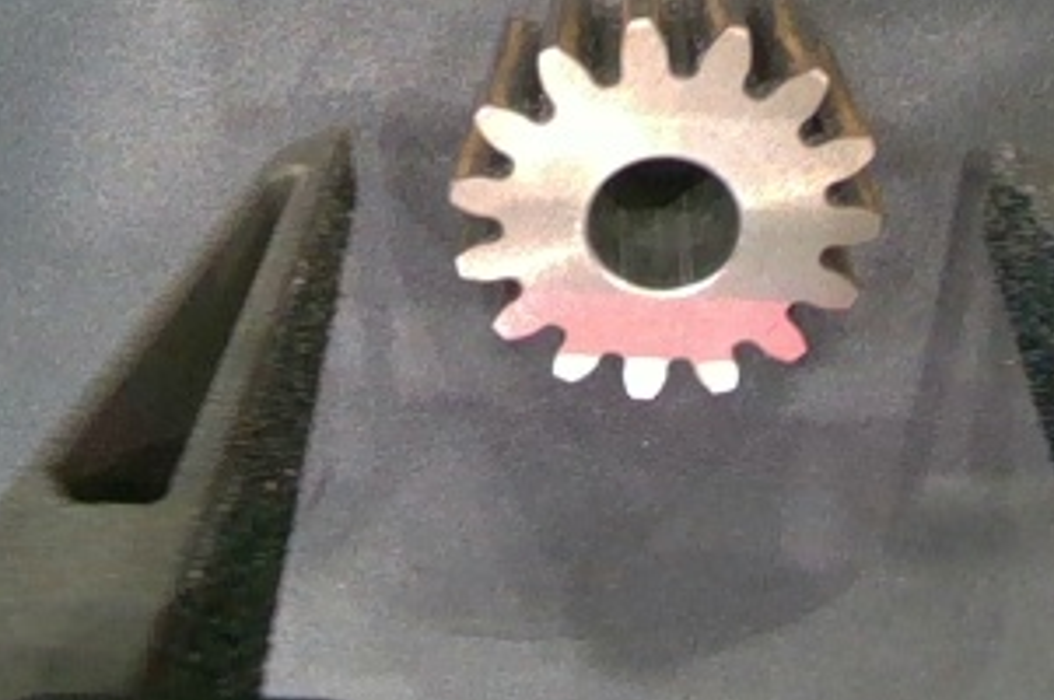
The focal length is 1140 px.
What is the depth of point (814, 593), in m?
0.17
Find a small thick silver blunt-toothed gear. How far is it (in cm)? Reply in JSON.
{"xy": [663, 187], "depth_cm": 12.3}
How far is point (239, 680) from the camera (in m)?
0.08
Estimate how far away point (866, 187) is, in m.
0.11
